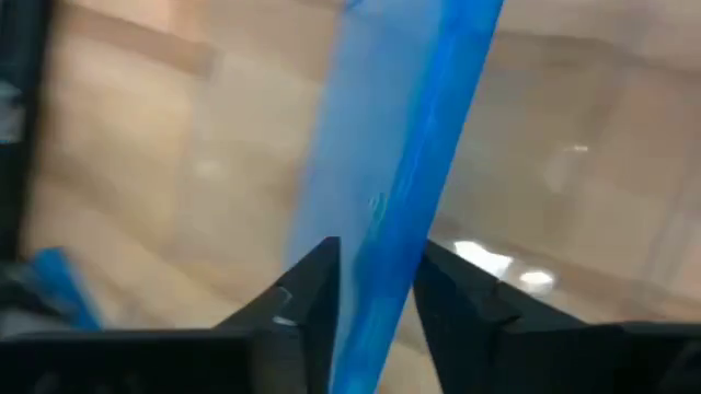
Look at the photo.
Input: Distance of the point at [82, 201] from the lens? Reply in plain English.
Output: Along the camera's viewing axis, the point at [82, 201] is 0.349 m out.
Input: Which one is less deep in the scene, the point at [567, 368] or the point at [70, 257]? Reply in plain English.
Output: Between the point at [567, 368] and the point at [70, 257], the lens is nearest to the point at [567, 368].
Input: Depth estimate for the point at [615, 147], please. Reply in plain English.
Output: The distance from the camera to the point at [615, 147] comes out to 0.168 m.
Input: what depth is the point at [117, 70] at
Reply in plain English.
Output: The point at [117, 70] appears at a camera distance of 0.319 m.
